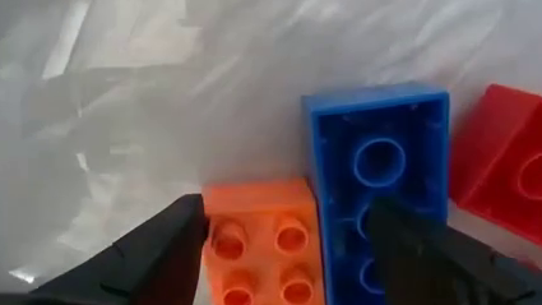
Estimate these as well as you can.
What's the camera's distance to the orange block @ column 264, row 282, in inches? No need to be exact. 4in.
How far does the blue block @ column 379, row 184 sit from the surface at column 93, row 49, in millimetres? 81mm.
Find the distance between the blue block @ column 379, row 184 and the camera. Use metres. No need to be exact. 0.10m.
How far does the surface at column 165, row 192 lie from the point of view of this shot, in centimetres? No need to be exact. 12cm.
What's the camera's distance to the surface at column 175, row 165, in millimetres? 116mm.
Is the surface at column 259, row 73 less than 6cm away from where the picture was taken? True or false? False.
